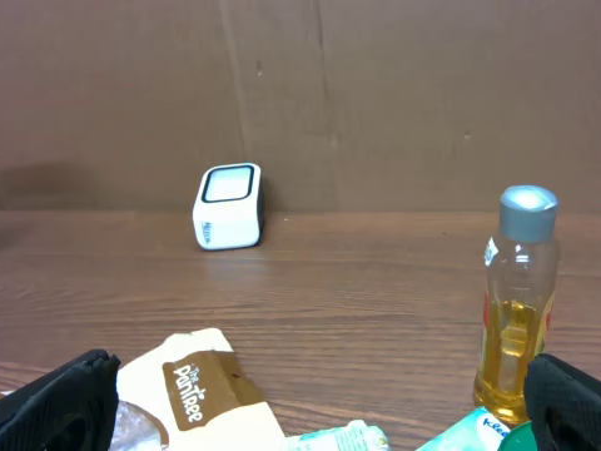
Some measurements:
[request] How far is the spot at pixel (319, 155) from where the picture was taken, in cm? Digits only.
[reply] 63.3
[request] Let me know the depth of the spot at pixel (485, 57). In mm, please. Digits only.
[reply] 498
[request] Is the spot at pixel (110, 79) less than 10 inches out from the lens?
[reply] no
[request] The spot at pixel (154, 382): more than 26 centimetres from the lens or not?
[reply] yes
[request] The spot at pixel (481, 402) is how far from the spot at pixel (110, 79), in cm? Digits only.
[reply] 71.9
